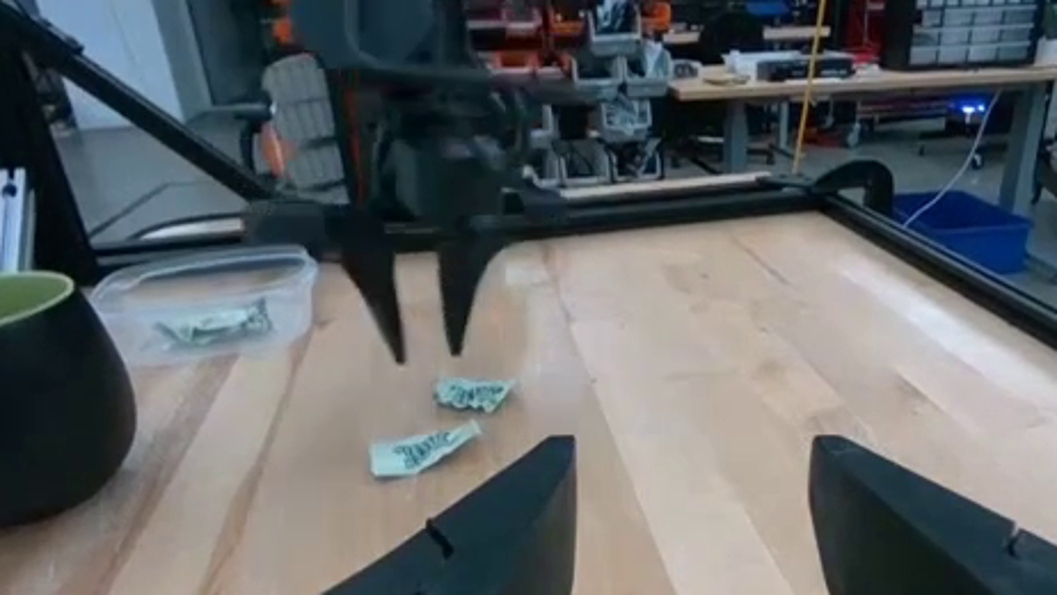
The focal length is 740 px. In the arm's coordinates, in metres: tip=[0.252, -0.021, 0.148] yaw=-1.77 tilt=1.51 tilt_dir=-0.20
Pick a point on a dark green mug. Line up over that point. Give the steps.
Dark green mug: pixel (8, 387)
Where the gripper would land: below the image
Gap right in the image ≈ -0.284 m
Gap up in the image ≈ 0.193 m
Image right, in the arm's axes = (cos(yaw), sin(yaw)) = (cos(-1.77), sin(-1.77)) = (-0.198, -0.980)
Image up, in the arm's axes = (-sin(yaw), cos(yaw)) = (0.980, -0.198)
Move = gap right × image right + gap up × image up = -0.284 × (-0.198, -0.980) + 0.193 × (0.980, -0.198) = (0.245, 0.240) m
Goal = tip + move = (0.252, -0.021) + (0.245, 0.240) = (0.497, 0.219) m
Distance to move = √(0.245² + 0.240²) = 0.343 m
Lined up to begin with (within 0.02 m)? 0.343 ≥ 0.02, so no
